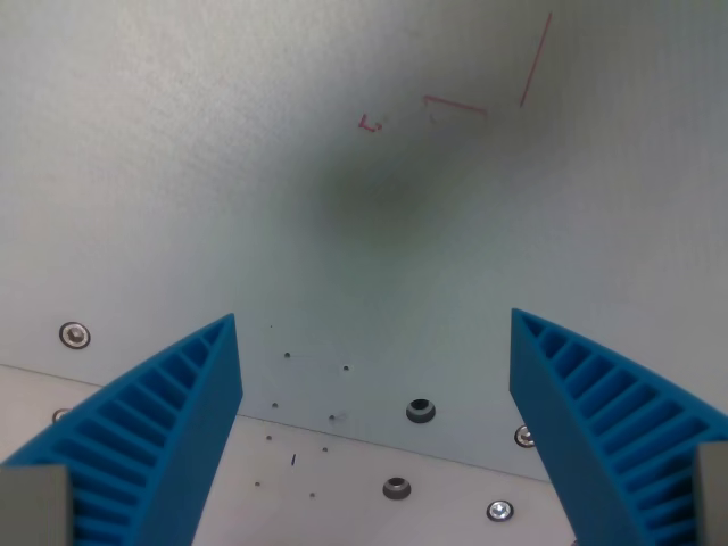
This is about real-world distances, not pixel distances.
The vector from the spot at (x=601, y=214) to the spot at (x=34, y=163) has a length of 333 mm.
distance from the spot at (x=274, y=334) to the spot at (x=27, y=224) is roughly 163 mm
The depth of the spot at (x=506, y=152) is 395 mm.
